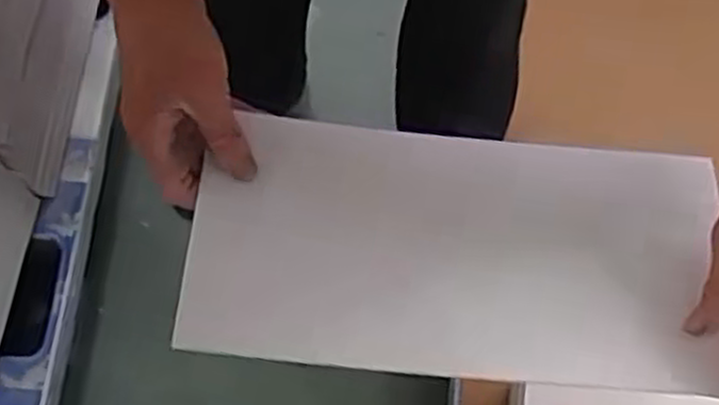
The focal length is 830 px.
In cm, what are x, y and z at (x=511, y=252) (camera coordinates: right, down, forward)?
(10.4, 3.4, 56.4)

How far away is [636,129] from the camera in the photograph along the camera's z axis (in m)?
1.132

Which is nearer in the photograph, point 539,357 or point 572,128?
point 539,357

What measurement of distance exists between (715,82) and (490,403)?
527mm

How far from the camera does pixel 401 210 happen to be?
57.8cm

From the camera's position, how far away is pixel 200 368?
1.113 m

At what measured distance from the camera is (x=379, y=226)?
0.568 metres

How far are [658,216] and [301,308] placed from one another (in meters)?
0.242

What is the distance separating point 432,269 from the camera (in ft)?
1.843

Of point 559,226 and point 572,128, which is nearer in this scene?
point 559,226

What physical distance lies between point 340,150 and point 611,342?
22.2 cm

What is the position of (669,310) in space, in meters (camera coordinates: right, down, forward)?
(0.195, 0.068, 0.518)

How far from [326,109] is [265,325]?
89.9 cm

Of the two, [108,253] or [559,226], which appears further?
[108,253]

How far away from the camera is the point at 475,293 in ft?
1.817

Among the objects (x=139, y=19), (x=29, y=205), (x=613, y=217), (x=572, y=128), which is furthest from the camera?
(x=572, y=128)

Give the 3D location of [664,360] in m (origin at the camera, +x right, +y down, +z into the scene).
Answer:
(0.187, 0.097, 0.504)

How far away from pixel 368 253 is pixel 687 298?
20.5 centimetres

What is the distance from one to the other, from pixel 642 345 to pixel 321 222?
0.219m

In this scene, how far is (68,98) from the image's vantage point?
43.22 inches

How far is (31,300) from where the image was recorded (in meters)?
1.036

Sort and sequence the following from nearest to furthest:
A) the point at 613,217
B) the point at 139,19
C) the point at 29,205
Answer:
1. the point at 139,19
2. the point at 613,217
3. the point at 29,205

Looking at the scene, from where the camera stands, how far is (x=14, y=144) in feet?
3.163
